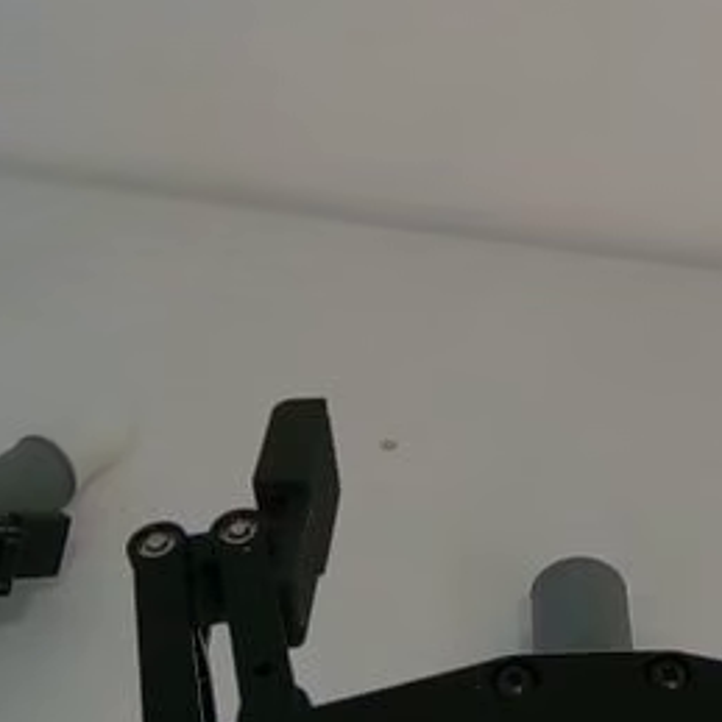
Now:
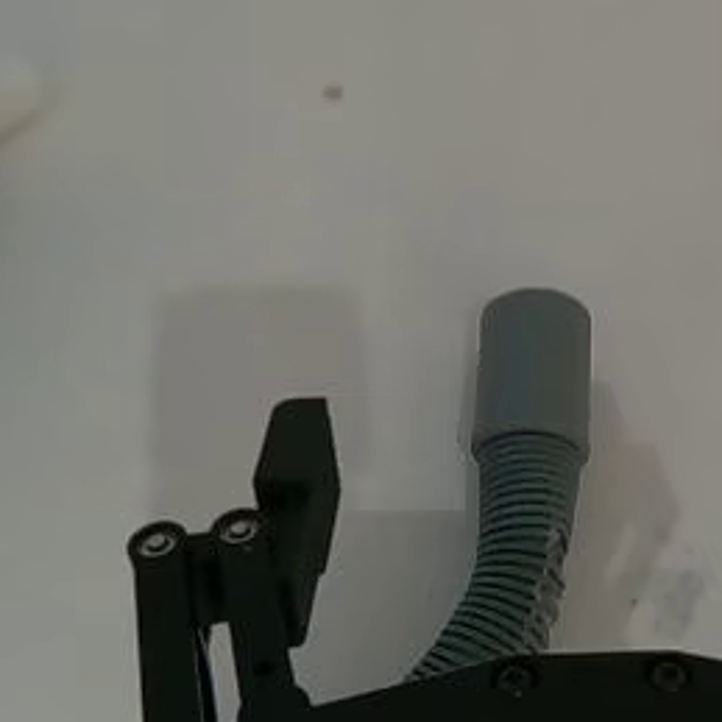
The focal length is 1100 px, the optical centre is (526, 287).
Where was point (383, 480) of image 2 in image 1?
out of view
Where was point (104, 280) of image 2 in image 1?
hidden
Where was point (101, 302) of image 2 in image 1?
hidden
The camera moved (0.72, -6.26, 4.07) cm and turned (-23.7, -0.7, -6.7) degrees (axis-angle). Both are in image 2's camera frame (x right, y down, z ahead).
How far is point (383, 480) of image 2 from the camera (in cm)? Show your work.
Same point in image 1: out of view, so can't triangulate
Estimated depth ≈ 26.3 cm
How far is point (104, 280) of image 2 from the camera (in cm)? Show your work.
Same point in image 1: hidden, so can't triangulate
Estimated depth ≈ 28.4 cm
